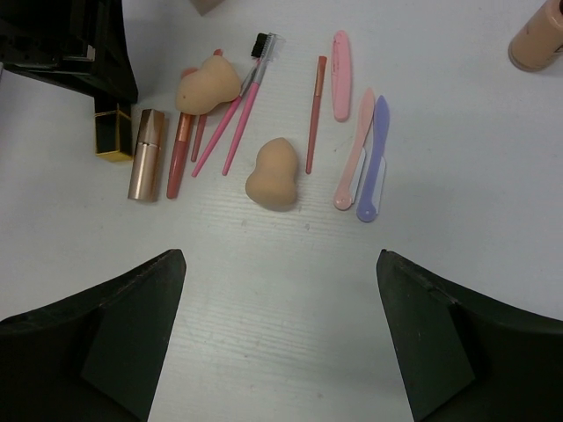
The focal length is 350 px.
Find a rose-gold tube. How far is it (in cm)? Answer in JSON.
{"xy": [153, 120], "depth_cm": 29.5}
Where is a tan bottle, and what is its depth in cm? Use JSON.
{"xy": [537, 46], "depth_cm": 25.2}
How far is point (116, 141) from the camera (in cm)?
28.8
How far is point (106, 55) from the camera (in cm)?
24.5
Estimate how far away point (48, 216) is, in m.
0.31
